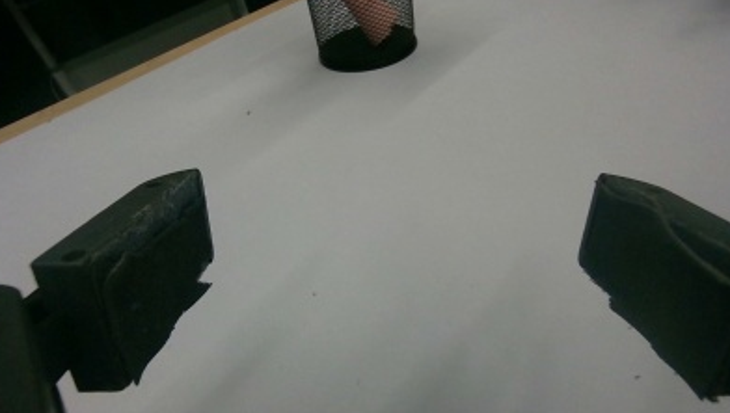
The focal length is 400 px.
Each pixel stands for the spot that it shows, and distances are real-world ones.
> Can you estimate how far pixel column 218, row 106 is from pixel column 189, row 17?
approx. 1.612 metres
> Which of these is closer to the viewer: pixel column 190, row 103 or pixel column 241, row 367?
pixel column 241, row 367
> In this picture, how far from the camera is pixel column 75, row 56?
approx. 1.390 metres
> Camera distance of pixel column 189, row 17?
approx. 1.630 metres
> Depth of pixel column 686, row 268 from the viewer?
approx. 0.066 metres
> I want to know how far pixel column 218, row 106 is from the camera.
approx. 0.308 metres
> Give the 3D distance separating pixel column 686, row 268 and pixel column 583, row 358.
approx. 0.075 metres
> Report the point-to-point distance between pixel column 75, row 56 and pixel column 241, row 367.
approx. 1.680 metres
